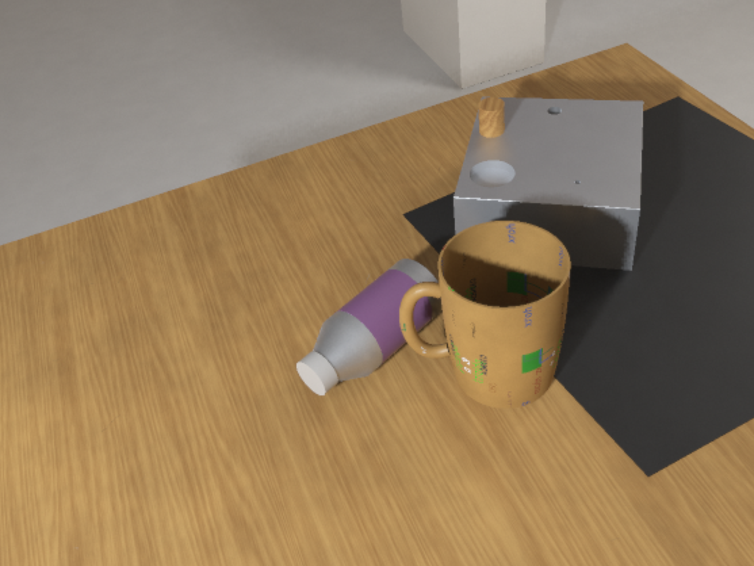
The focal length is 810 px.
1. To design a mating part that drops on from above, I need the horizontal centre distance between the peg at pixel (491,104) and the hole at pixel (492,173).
63 mm.
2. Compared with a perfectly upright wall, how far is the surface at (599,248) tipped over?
0°.
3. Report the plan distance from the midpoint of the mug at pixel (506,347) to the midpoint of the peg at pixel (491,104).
217 mm.
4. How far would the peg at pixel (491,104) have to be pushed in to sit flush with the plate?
27 mm.
